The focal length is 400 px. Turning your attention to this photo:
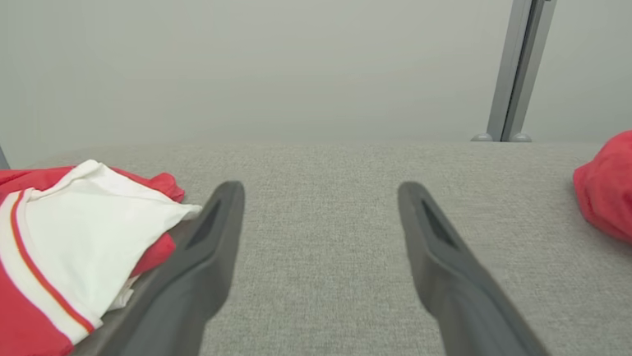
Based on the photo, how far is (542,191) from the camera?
1.055ft

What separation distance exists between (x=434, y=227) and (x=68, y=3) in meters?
0.765

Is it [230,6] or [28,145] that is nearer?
[230,6]

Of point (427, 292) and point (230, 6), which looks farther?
point (230, 6)

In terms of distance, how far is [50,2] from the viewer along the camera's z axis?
65.2 centimetres

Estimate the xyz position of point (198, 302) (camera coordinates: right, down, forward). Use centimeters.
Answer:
(-2.2, 2.3, 7.7)

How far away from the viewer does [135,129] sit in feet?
2.503

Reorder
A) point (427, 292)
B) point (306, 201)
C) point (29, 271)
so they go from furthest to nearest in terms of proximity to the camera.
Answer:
point (306, 201) → point (29, 271) → point (427, 292)

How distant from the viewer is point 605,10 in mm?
586

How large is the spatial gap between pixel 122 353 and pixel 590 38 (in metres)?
0.760

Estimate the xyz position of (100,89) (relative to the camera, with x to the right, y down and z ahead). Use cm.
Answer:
(-38.5, -15.8, 72.5)

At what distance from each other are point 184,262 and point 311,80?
2.081 feet

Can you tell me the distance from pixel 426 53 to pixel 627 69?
334 millimetres

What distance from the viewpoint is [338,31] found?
0.640m

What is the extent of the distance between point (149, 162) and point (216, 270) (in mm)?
361

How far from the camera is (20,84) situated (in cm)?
73.4

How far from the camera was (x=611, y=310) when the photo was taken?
0.218m

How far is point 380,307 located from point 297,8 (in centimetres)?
52.7

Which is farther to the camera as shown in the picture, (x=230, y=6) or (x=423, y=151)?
(x=230, y=6)

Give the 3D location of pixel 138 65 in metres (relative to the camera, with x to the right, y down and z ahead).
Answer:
(-0.305, -0.193, 0.696)

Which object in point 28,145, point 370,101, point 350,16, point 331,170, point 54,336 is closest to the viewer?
point 54,336

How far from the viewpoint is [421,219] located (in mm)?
90

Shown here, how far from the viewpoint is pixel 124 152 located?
0.446m
